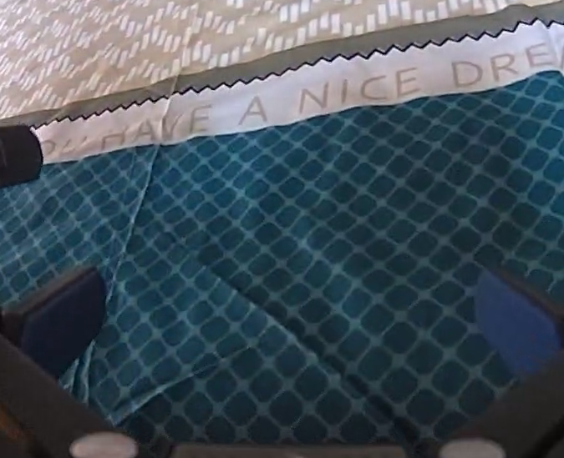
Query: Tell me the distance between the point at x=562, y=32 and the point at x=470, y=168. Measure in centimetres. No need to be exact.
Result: 10 centimetres.
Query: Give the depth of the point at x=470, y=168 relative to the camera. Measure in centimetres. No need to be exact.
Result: 24 centimetres.
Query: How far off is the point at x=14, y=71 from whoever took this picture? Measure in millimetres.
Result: 442 millimetres.
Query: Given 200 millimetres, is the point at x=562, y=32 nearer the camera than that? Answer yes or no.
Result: No.
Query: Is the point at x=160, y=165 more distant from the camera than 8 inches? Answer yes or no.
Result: Yes.
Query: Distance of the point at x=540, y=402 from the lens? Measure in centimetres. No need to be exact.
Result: 7 centimetres.
